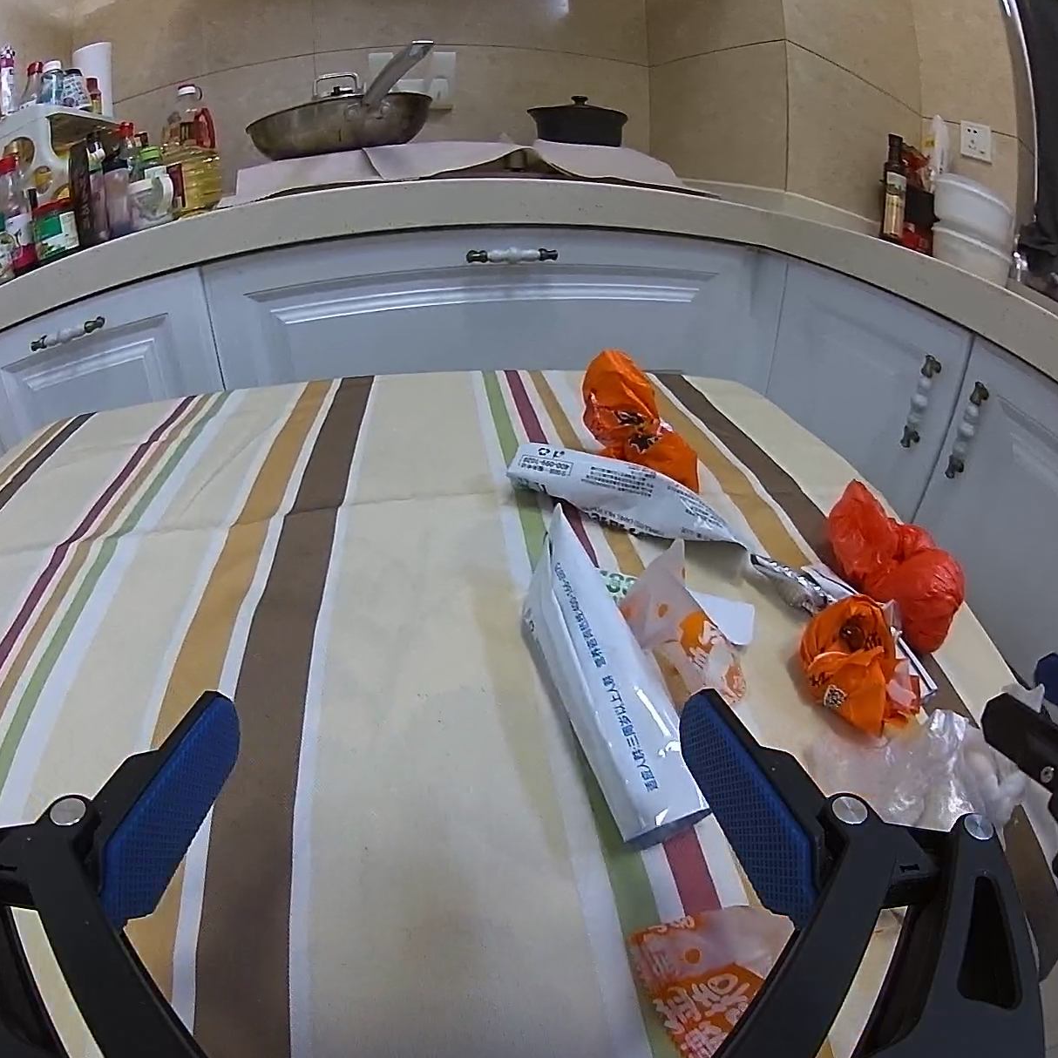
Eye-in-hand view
The white pouch at (x=612, y=690) width? In centimetres, please. Format: JSON
=> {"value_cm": 3.2}
Which is further off, the knotted orange bag at (x=849, y=659) or the red-orange bag at (x=892, y=560)? Format: JSON
=> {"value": "red-orange bag"}
